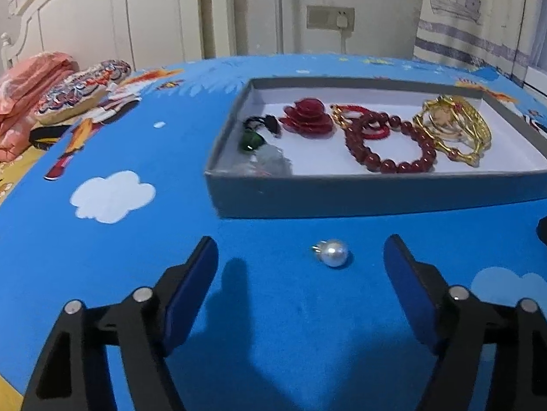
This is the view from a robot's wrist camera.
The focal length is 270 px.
**Please work out how wide the large pearl is.**
Roughly 0.015 meters

**Does the patterned cushion or the large pearl sit farther from the camera?**
The patterned cushion

**Which has the lower depth value, the blue bedspread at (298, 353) or the white headboard?**
The blue bedspread

